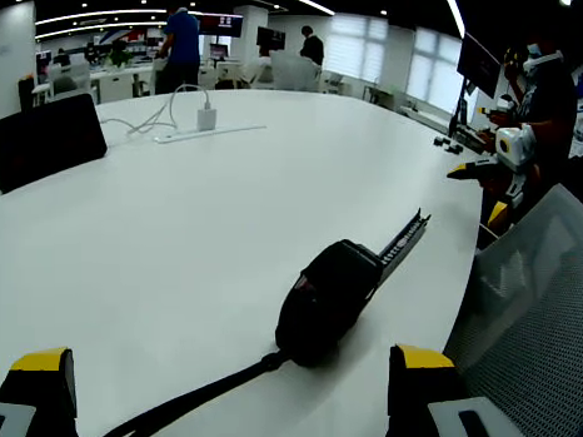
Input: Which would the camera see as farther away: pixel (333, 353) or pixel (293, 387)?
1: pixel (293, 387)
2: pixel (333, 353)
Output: 2: pixel (333, 353)
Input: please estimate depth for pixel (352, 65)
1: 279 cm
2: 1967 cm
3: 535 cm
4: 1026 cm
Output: 3: 535 cm
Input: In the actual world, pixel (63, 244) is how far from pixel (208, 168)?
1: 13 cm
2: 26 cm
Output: 2: 26 cm
